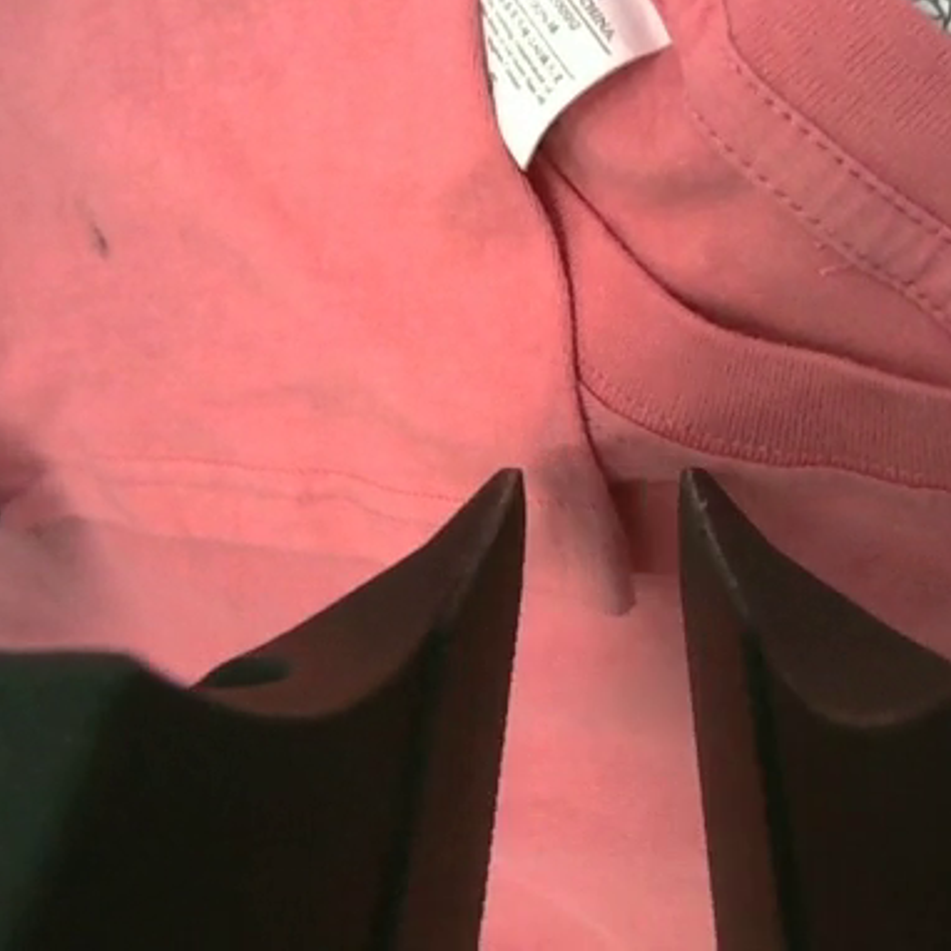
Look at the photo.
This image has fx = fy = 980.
how far ahead of the gripper tips is the white label at column 566, row 6 along its axis

1.8 in.

Quick one: lateral offset from the jaws to the white label at column 566, row 6?

Left 0.2 in.

